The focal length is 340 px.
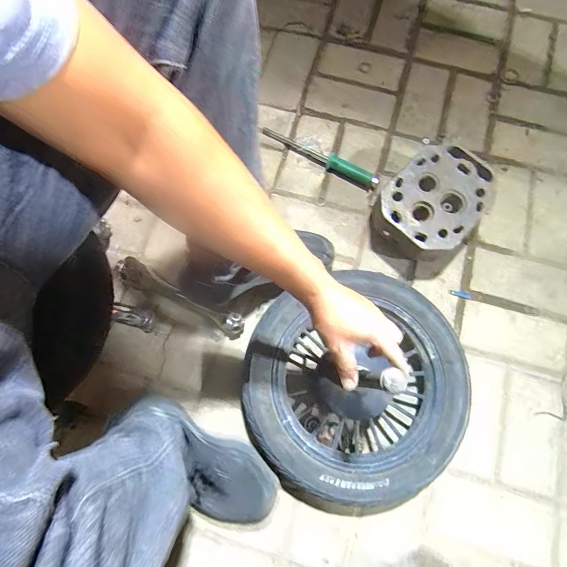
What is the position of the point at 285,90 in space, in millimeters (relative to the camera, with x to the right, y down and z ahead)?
(5, -428, 757)

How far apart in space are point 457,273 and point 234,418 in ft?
1.572

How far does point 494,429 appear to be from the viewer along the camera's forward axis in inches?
22.57

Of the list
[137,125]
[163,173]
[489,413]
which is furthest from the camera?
[489,413]

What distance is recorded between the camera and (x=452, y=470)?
55.8 centimetres

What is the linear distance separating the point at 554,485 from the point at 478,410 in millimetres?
152

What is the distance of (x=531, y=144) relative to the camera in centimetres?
71.8

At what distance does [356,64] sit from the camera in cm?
76.4

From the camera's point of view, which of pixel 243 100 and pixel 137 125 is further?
pixel 243 100

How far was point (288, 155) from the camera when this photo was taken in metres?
0.701

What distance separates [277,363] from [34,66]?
46.1 centimetres

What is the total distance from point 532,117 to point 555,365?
51.3cm

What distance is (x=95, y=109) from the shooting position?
21.5cm

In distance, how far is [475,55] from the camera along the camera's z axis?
30.27 inches

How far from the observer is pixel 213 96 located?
0.990 ft

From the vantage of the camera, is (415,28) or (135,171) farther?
(415,28)

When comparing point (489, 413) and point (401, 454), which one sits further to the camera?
point (489, 413)

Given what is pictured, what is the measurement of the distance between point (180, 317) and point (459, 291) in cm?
51.2

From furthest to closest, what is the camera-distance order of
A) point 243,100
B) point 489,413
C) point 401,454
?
1. point 489,413
2. point 401,454
3. point 243,100

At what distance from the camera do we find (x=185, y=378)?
1.951 ft

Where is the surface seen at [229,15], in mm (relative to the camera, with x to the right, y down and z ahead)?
(-42, -208, 266)

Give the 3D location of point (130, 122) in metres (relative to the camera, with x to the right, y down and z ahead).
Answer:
(-0.104, -0.109, 0.232)

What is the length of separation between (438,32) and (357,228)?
21.83 inches
